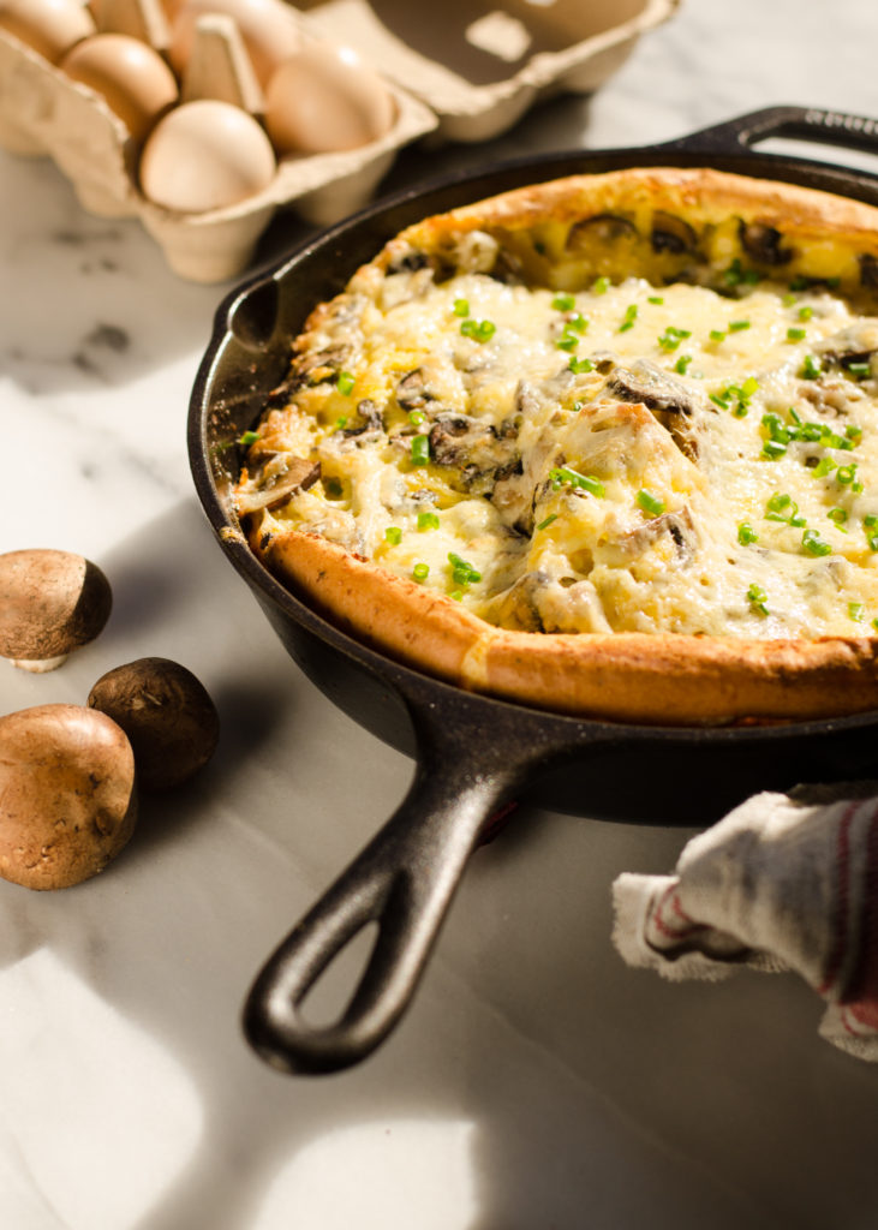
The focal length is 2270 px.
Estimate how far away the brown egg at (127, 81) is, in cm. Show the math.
Opposite edges: (83, 39), (163, 113)
True span ≈ 3.3 cm
Span in the image = √((163 - 83)² + (113 - 39)²) = 109 px
Distance from the camera = focal length × true span / span in the image = 2270 × 3.3 / 109 = 68.7 cm
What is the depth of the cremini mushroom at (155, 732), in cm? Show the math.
Opposite edges: (121, 665), (192, 776)
True span ≈ 3.3 cm
Span in the image = √((192 - 121)² + (776 - 665)²) = 132 px
Distance from the camera = focal length × true span / span in the image = 2270 × 3.3 / 132 = 56.8 cm
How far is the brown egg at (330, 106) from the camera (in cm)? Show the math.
Opposite edges: (265, 104), (395, 104)
True span ≈ 4.0 cm
Span in the image = 395 - 265 = 130 px
Distance from the camera = focal length × true span / span in the image = 2270 × 4.0 / 130 = 69.8 cm
